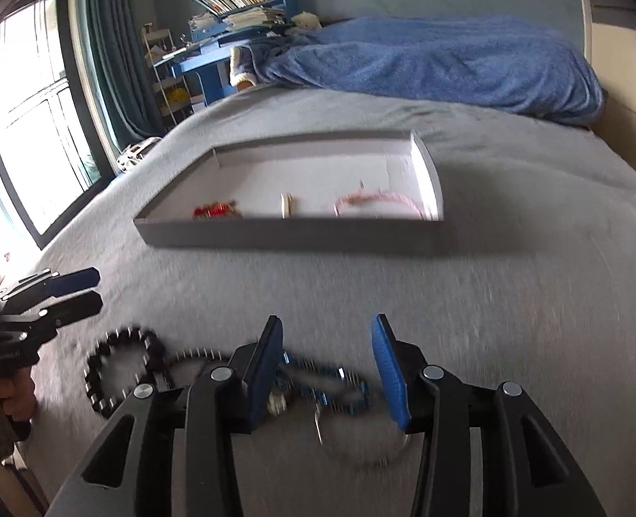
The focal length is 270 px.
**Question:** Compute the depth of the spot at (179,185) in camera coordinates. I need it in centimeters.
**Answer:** About 30.4 centimeters.

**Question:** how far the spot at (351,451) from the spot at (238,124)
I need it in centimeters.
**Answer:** About 65.8 centimeters.

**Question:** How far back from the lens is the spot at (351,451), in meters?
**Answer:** About 0.106 meters.

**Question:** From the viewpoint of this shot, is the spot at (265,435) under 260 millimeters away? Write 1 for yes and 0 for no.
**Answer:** 1

